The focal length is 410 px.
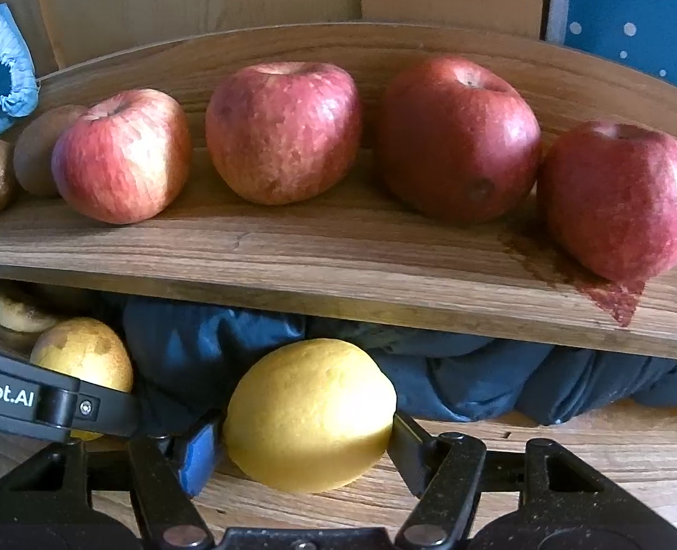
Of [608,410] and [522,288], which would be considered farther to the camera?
[608,410]

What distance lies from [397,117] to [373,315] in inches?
2.83

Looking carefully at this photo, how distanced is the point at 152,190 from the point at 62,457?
4.42 inches

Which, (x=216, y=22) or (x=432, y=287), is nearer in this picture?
(x=432, y=287)

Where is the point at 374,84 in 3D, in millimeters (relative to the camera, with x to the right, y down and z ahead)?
(18, -90, 177)

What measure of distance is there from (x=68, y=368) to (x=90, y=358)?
11 millimetres

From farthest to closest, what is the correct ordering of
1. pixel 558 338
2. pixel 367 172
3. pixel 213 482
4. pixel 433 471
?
1. pixel 367 172
2. pixel 213 482
3. pixel 558 338
4. pixel 433 471

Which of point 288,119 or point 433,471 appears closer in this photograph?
point 433,471

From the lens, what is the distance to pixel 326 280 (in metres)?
0.14

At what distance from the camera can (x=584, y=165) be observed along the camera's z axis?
0.386 ft

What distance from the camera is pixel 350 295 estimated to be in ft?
0.44

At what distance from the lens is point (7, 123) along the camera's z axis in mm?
181

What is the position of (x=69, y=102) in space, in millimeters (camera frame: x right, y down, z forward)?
(-162, -113, 197)

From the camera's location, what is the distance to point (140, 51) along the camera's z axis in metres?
0.18

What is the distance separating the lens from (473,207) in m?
0.14

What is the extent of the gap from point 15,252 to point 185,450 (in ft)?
0.52

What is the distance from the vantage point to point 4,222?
0.615ft

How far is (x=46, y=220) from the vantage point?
18.1 centimetres

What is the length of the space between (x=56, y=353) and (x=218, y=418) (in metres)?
0.09

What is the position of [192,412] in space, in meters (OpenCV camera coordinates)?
(-0.062, 0.058, 0.159)

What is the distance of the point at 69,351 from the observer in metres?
0.14

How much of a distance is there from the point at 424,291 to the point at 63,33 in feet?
0.90

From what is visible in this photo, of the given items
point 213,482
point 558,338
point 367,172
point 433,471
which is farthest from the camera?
point 367,172
